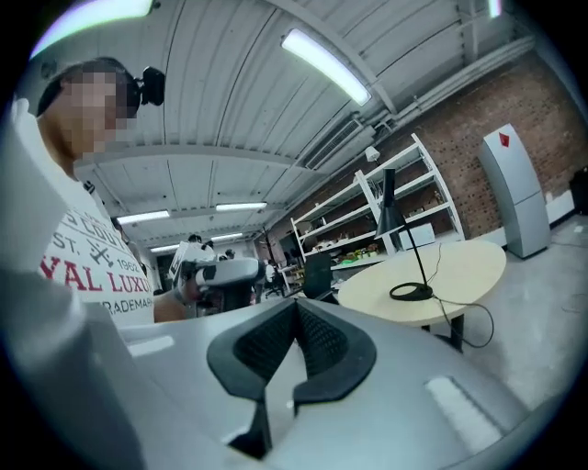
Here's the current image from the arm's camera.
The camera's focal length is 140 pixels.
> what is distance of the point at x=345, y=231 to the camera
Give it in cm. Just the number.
298.0
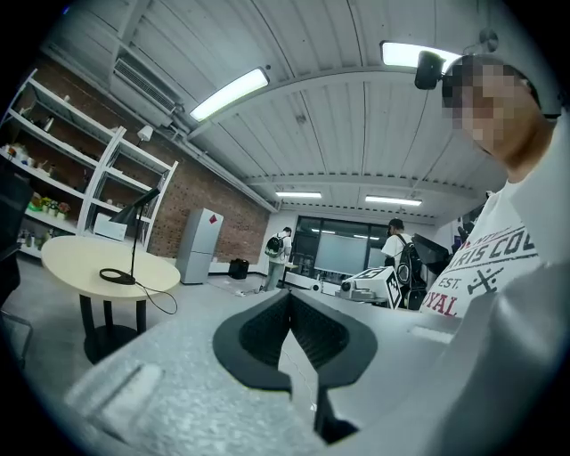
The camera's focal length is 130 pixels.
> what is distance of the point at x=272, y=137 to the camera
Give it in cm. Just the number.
197.9
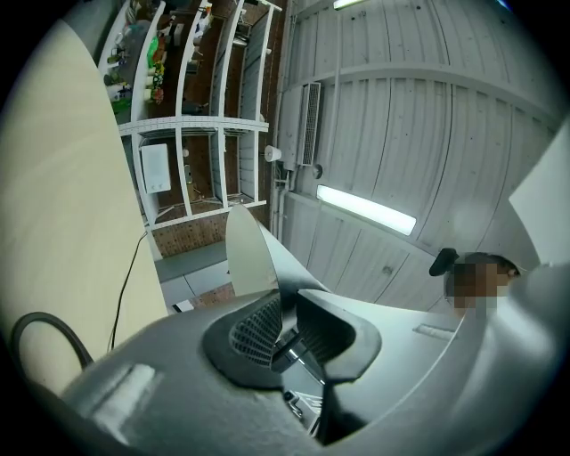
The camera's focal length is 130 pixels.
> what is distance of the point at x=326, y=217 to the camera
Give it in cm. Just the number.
213.9
